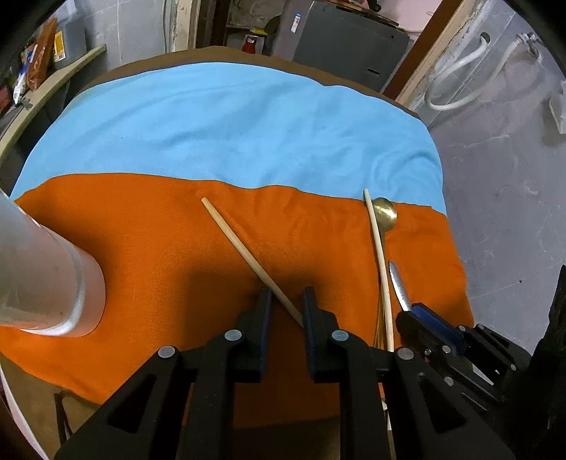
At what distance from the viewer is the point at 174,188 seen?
127mm

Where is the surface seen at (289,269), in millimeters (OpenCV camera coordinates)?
(3, 18, 130)

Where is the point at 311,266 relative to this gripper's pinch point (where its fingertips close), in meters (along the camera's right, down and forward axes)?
(0.017, -0.018, 0.004)

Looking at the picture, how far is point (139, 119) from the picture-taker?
0.130 meters

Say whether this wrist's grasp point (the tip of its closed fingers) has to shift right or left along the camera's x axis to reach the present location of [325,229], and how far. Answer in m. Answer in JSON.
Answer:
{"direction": "right", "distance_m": 0.029}

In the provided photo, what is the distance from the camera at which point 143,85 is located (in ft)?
0.455

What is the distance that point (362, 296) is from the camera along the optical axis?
135 mm

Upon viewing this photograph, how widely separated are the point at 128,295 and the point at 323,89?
252 millimetres

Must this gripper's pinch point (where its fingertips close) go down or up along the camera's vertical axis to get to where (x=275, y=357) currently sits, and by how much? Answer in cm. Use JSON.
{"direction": "down", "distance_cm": 3.1}

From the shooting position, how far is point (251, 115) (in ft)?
0.530

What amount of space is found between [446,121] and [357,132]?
65.0cm

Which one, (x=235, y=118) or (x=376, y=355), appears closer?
(x=376, y=355)

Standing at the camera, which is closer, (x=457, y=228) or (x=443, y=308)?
(x=443, y=308)

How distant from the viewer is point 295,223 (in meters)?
0.143

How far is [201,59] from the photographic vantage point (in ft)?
0.546

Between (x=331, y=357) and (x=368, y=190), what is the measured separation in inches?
5.80

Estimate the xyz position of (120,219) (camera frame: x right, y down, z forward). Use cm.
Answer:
(-10.3, -1.2, 10.8)

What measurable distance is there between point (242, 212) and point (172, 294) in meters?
0.066

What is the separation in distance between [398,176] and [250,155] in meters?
0.147

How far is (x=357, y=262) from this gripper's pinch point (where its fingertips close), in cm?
5.6

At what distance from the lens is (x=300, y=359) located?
0.111m

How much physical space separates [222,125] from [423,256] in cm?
20.6

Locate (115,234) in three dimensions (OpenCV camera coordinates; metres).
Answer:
(-0.104, -0.003, 0.105)

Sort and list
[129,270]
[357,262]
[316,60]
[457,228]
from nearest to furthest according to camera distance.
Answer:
[129,270], [357,262], [457,228], [316,60]

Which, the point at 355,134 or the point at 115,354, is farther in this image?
the point at 355,134

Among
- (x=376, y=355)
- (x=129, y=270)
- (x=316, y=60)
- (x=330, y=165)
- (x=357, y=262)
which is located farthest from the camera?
(x=316, y=60)

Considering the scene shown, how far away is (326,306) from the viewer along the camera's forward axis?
0.416 feet
